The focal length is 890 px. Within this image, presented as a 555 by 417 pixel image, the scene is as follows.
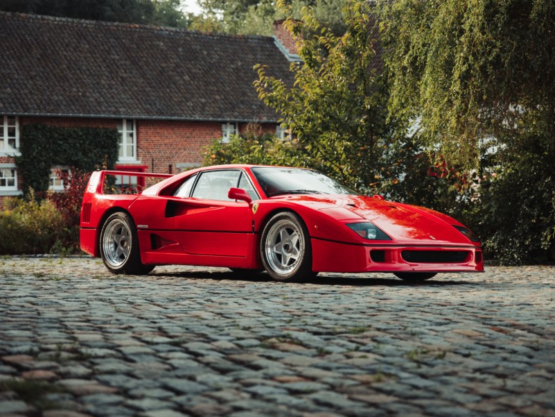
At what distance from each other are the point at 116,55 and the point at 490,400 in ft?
124

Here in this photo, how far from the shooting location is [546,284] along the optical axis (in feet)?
32.4

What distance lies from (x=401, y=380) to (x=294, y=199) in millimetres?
5403

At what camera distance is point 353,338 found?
5534mm

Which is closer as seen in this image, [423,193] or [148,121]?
[423,193]

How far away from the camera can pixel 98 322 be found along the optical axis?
614 centimetres

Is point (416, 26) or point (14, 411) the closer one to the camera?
point (14, 411)

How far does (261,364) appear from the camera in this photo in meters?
4.72

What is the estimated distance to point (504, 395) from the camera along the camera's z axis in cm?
409

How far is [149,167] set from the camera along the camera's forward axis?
129 ft

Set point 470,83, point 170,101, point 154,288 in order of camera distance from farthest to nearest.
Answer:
point 170,101
point 470,83
point 154,288

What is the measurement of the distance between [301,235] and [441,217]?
180cm

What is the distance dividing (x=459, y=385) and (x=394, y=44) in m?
10.7

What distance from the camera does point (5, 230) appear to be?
18.0 metres

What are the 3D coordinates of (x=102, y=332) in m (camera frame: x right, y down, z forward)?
(-1.12, 0.79, 5.71)

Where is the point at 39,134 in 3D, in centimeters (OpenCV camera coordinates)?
(-959, -296, 3594)

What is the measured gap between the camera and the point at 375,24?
1521cm

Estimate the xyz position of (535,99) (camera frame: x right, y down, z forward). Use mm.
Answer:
(3625, -1530, 12495)

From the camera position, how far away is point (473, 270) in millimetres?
9680

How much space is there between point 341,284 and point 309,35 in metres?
8.48

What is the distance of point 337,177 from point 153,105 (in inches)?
913

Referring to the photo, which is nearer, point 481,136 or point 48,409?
point 48,409

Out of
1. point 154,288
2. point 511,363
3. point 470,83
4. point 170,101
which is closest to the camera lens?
point 511,363
